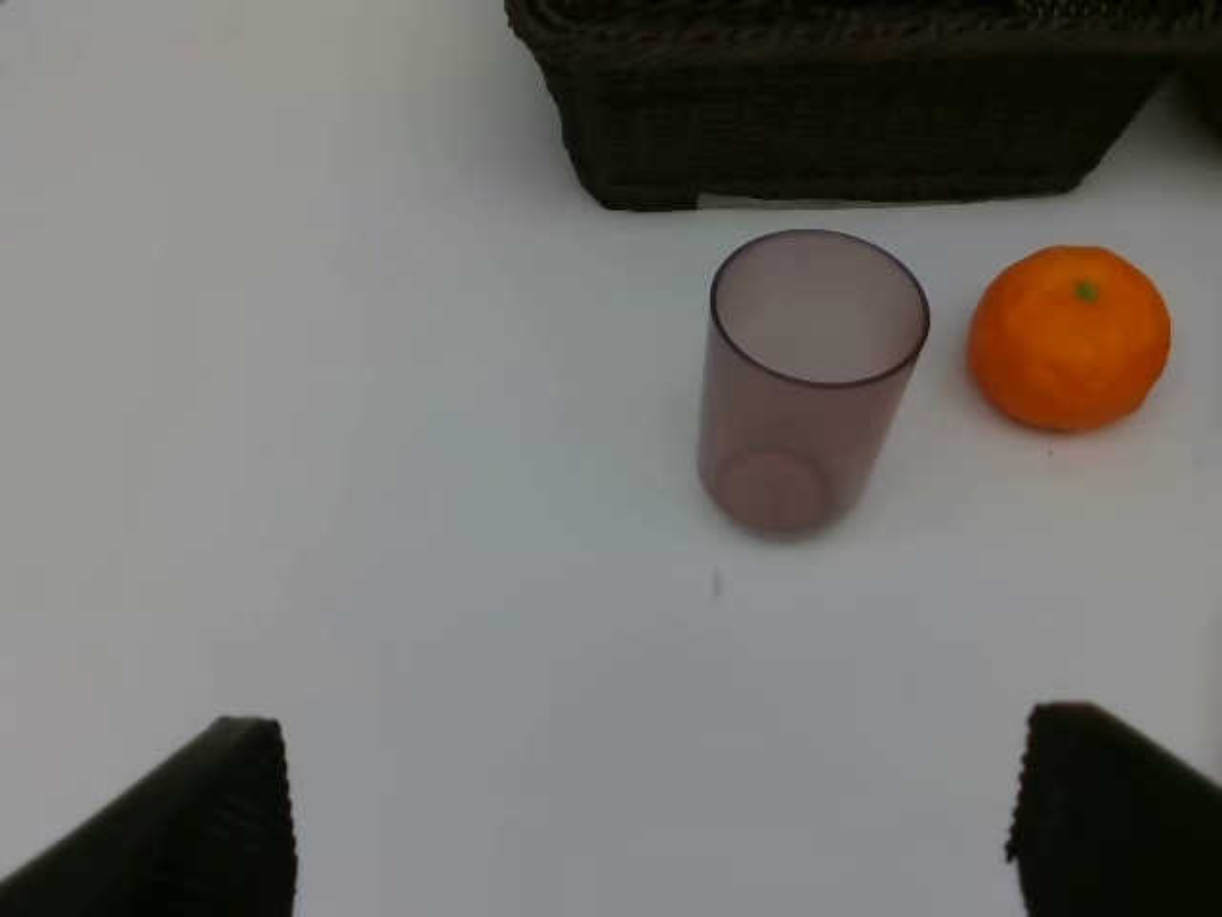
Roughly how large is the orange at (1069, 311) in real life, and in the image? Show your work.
Actual span ≈ 7.4 cm
Edges: (1069, 245), (1069, 432)
Span in pixels = 432 - 245 = 187 px
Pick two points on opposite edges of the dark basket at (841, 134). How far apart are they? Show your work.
Actual span ≈ 24.0 cm
Edges: (556, 106), (1142, 106)
Span in pixels = 1142 - 556 = 586 px
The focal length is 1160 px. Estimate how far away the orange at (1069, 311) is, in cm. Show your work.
Depth = focal length × actual span / span in pixels = 1160 × 7.4 / 187 = 45.9 cm
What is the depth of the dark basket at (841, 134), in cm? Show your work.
Depth = focal length × actual span / span in pixels = 1160 × 24.0 / 586 = 47.5 cm
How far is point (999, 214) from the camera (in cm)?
52.6
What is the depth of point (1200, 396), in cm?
46.8
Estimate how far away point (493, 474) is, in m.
0.448
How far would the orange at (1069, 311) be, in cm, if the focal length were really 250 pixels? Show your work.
Depth = focal length × actual span / span in pixels = 250 × 7.4 / 187 = 9.9 cm
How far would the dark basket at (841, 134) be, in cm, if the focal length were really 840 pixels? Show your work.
Depth = focal length × actual span / span in pixels = 840 × 24.0 / 586 = 34.4 cm
